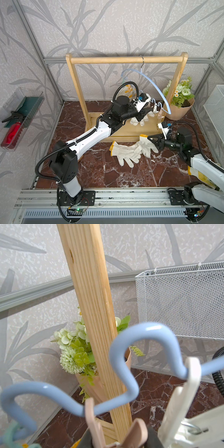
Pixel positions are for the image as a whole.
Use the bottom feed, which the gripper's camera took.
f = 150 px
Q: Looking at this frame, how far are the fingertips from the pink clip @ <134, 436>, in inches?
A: approximately 0.9 in
